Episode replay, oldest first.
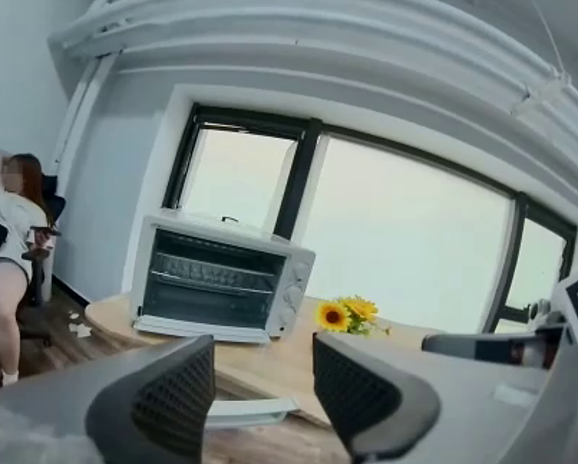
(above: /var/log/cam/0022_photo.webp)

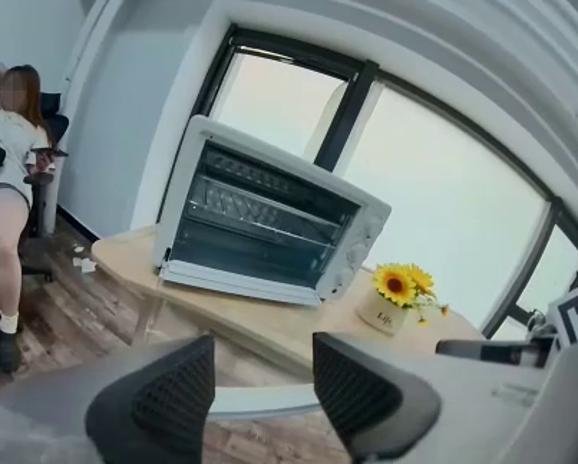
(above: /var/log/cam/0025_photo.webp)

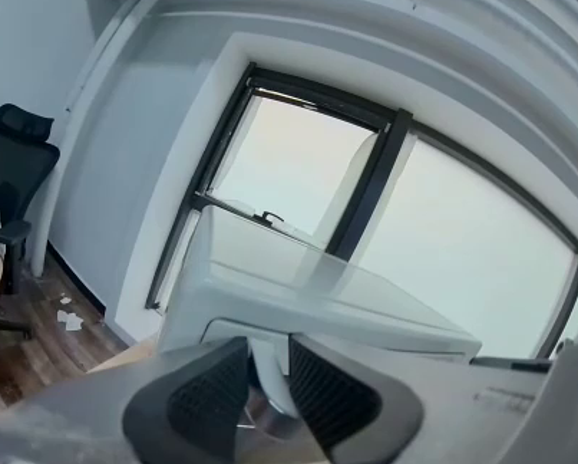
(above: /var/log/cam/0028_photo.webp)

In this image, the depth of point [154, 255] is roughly 44 inches.
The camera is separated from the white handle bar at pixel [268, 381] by 4 inches.
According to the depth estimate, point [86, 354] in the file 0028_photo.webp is 28 inches from the camera.
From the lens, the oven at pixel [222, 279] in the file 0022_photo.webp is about 19 inches away.
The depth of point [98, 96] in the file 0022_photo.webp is 43 inches.
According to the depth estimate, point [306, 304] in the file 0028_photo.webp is 5 inches from the camera.
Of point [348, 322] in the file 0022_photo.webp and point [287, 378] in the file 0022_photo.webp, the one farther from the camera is point [348, 322] in the file 0022_photo.webp.
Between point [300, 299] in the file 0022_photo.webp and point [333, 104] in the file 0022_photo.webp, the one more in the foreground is point [300, 299] in the file 0022_photo.webp.
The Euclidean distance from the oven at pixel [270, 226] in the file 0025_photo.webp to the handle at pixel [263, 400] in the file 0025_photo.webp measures 11 inches.
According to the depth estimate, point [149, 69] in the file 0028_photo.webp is 36 inches from the camera.
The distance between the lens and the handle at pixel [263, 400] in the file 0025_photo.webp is 9 inches.
